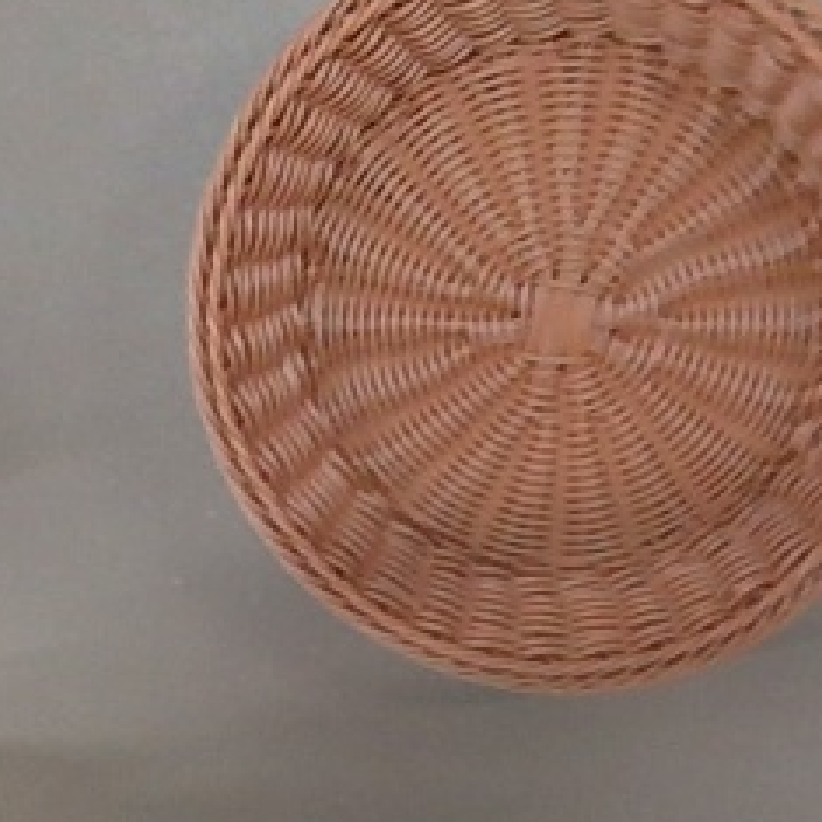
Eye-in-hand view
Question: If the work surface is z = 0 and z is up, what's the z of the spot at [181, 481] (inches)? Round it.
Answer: 0 inches

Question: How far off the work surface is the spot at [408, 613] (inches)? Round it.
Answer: 2 inches

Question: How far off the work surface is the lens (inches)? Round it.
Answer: 23 inches

